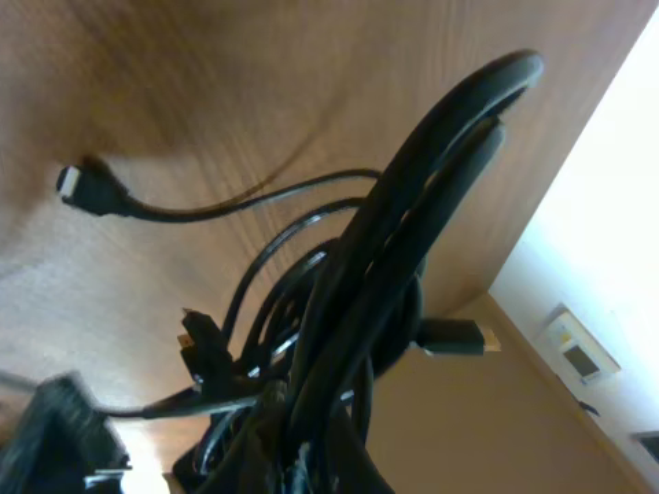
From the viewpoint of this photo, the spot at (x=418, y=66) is 29.7cm away.
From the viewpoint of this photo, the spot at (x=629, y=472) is 88.6cm away.
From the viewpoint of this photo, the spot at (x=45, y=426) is 19.7cm away.
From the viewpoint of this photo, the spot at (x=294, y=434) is 7.5cm away.
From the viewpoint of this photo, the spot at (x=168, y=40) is 19.5cm away.
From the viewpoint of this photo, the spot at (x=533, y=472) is 90.3cm away.
